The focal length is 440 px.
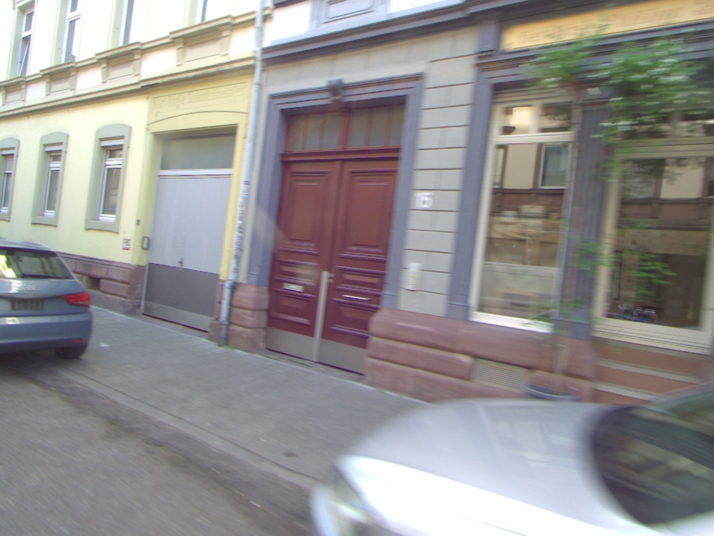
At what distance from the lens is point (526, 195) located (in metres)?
9.64

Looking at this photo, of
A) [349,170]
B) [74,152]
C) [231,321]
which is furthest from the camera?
[74,152]

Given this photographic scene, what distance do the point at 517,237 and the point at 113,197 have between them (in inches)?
356

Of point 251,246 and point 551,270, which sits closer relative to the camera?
point 551,270

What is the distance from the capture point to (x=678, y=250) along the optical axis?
8199 millimetres

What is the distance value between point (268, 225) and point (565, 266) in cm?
435

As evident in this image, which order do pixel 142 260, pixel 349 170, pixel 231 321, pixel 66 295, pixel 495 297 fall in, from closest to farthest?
pixel 66 295
pixel 495 297
pixel 349 170
pixel 231 321
pixel 142 260

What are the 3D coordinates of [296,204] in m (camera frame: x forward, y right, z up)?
(6.98, -0.96, 0.96)

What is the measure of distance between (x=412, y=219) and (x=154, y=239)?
571 centimetres

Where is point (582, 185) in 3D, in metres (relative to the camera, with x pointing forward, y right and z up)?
(4.65, 2.38, 0.84)

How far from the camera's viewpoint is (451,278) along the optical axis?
17.3 feet

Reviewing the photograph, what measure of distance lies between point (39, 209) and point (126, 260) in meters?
4.27

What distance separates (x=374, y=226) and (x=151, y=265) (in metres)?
5.09

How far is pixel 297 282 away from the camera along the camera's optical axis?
682 centimetres

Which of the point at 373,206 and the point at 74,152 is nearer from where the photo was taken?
the point at 373,206

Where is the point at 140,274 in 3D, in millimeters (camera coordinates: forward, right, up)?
(8766, -4296, -138)

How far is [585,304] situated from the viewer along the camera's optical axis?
457 cm

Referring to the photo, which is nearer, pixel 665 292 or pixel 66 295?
pixel 66 295

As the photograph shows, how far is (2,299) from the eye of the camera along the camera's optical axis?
4549 mm

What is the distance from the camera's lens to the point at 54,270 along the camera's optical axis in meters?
5.18

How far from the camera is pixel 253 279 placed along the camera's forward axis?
6.96 metres

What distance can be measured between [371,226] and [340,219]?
1.81ft

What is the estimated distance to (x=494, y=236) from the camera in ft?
19.2
